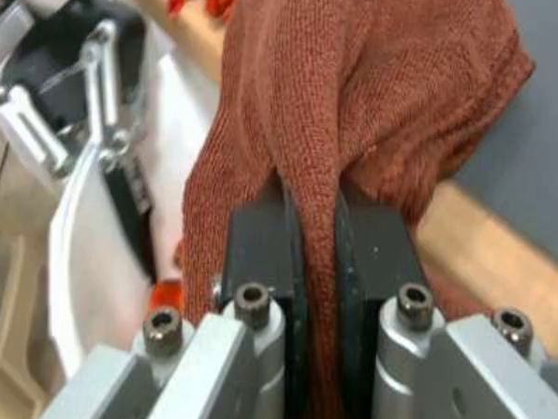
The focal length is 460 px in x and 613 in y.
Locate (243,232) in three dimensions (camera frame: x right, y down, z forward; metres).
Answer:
(-0.008, 0.004, 0.105)

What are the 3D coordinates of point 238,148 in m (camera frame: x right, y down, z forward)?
(-0.014, -0.015, 0.149)

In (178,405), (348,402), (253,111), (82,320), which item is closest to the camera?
(178,405)

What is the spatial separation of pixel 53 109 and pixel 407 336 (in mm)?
209

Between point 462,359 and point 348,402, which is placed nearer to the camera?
point 462,359

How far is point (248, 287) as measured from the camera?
0.089 meters

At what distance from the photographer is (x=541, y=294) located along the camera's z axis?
0.142 m

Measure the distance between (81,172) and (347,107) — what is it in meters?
0.146

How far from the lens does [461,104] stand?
15.2cm

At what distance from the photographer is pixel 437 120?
14.9 cm

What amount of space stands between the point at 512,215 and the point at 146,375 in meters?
0.138

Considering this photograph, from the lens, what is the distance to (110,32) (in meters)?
0.211

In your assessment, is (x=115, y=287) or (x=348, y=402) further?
(x=115, y=287)

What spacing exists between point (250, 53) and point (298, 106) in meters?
0.038

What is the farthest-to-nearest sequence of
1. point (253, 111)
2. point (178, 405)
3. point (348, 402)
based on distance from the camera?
point (253, 111) > point (348, 402) > point (178, 405)

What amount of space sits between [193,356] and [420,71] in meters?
0.107

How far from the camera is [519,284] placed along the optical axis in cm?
14.4

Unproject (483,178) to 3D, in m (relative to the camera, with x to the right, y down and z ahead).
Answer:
(0.078, -0.009, 0.178)

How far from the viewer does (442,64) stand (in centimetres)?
15.0

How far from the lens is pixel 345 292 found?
0.099m

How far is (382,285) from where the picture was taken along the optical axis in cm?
9.2

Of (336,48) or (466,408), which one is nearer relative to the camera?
(466,408)

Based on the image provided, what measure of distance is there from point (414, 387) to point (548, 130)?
0.135 metres
